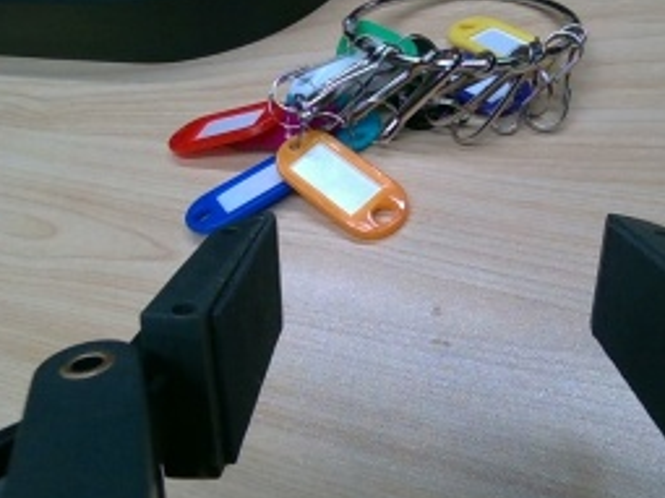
Estimate the distance between the camera and the black oval tray at (x=105, y=19).
A) 7 cm
B) 25 cm
C) 17 cm
D) 11 cm

B

Depth to the point at (x=11, y=92), please.
A) 18 cm
B) 41 cm
C) 27 cm

C

By how much does the camera's distance to the point at (x=32, y=355) exceed its distance to the point at (x=619, y=452)?
A) 4 cm
B) 6 cm

B

Guess how far the point at (x=139, y=298) is from the lens.
A) 9 cm
B) 17 cm

B

Is the point at (x=53, y=220) nearer the camera than the point at (x=413, y=178), or is it the reverse?
A) the point at (x=53, y=220)
B) the point at (x=413, y=178)

B

